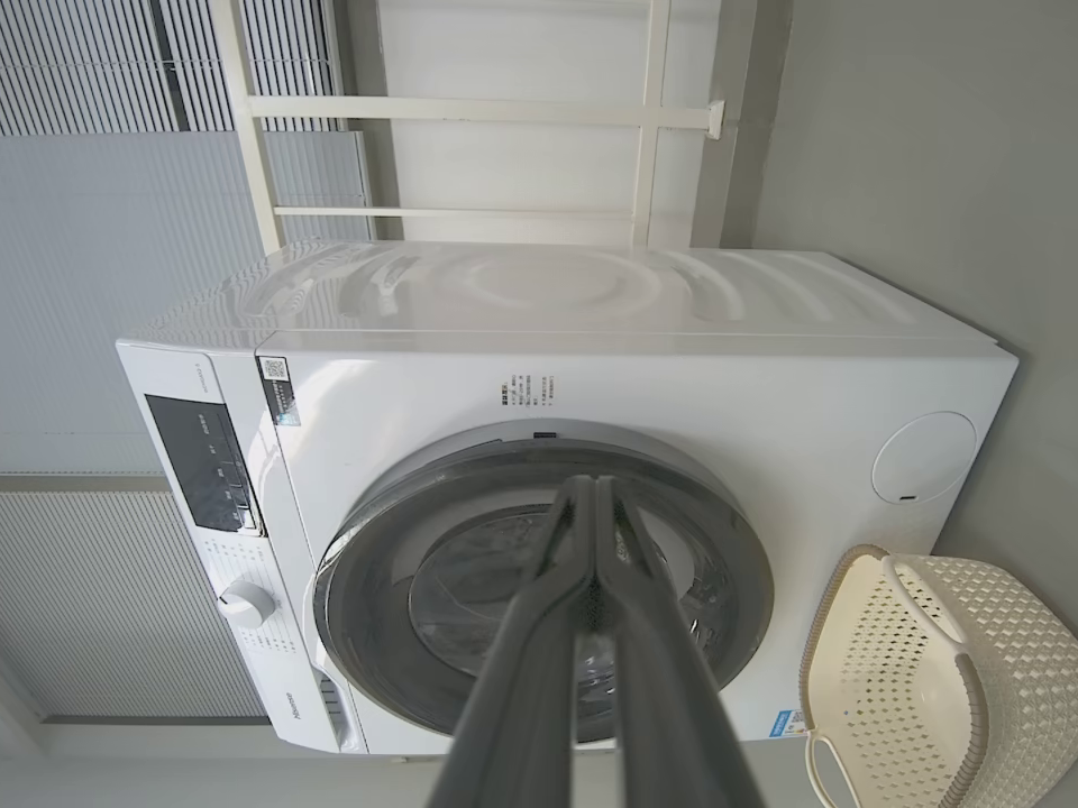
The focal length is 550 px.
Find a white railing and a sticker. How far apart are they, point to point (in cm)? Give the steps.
White railing: pixel (650, 116), depth: about 105.9 cm
Sticker: pixel (271, 363), depth: about 44.5 cm
Gap across the image: about 65.7 cm
Depth gap = 105.9 - 44.5 = 61.4 cm
Total distance = sqrt(gap across the image^2 + depth gap^2) = sqrt(65.7^2 + 61.4^2) = 89.9 cm
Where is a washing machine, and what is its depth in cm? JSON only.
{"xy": [391, 383], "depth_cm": 45.6}
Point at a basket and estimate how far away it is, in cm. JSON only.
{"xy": [999, 727], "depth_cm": 37.1}
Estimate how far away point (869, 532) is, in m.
0.562
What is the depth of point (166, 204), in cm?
114.0
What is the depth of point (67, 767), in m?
1.903
